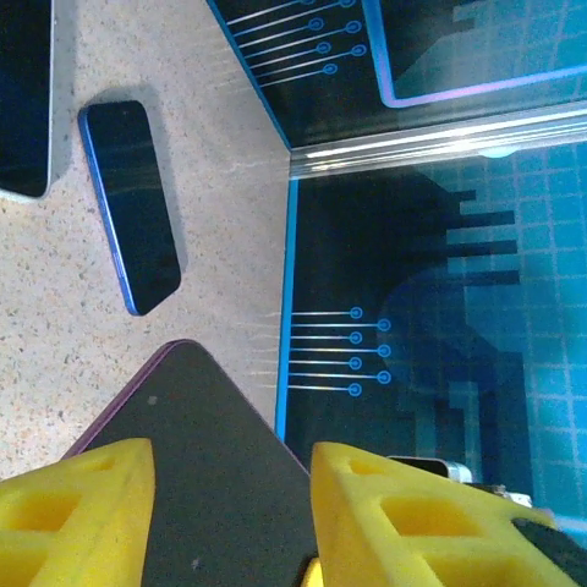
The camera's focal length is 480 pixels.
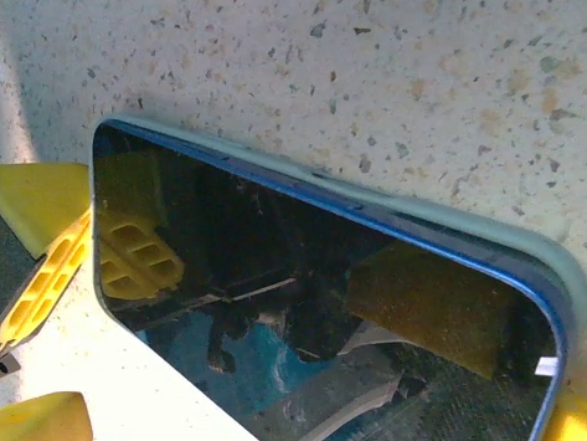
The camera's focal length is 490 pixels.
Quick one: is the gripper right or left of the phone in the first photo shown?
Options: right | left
right
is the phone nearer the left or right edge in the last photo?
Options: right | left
right
